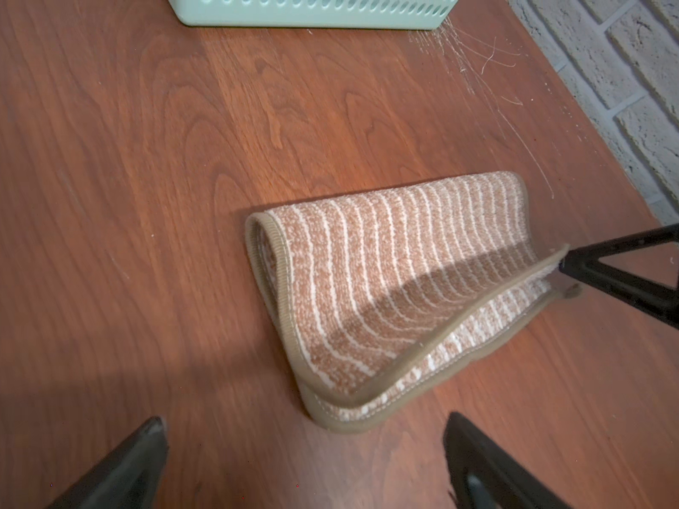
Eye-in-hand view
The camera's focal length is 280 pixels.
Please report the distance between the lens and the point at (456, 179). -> Around 0.244 m
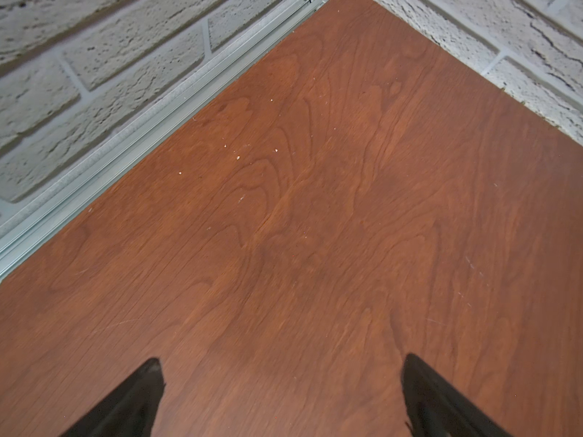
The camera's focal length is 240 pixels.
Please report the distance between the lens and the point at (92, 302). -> Around 0.184 m
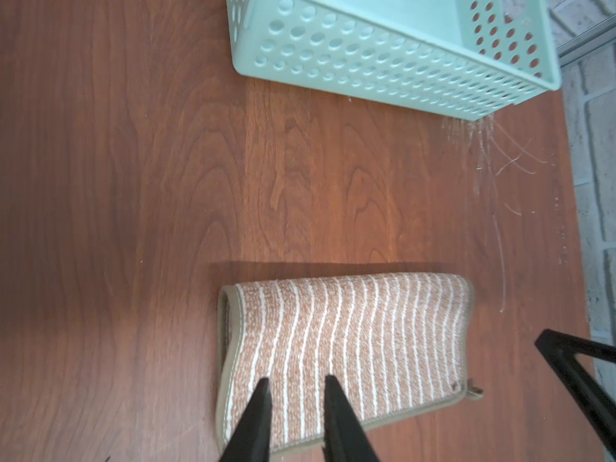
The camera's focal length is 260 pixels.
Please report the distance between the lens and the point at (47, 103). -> Around 0.147 m
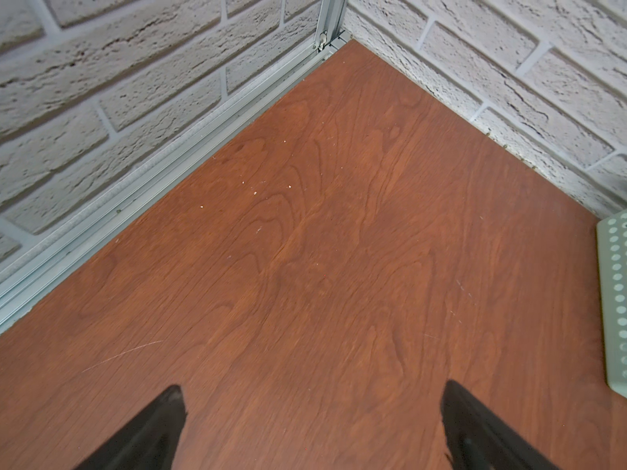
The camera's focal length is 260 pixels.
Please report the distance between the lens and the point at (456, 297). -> Around 0.296 m
